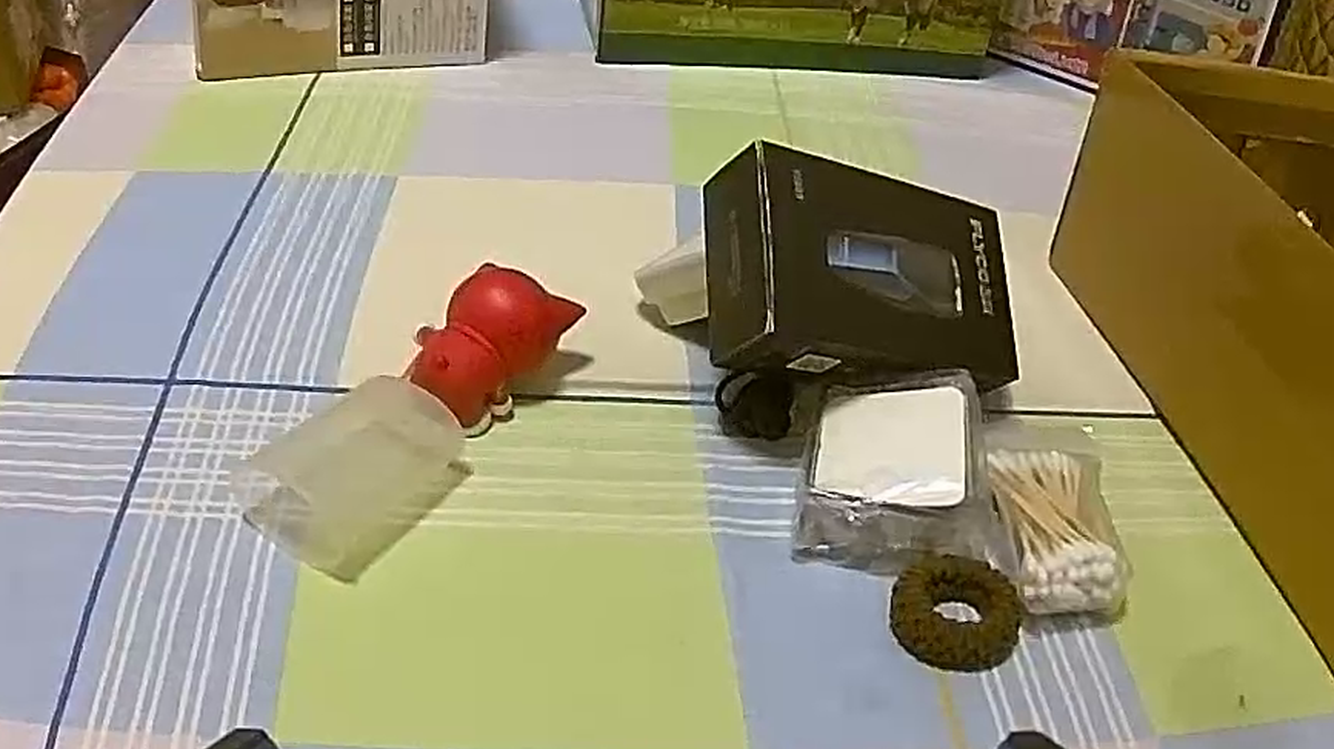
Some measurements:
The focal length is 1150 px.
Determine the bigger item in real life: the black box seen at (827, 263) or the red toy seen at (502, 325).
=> the black box
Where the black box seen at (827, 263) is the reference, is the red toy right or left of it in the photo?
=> left
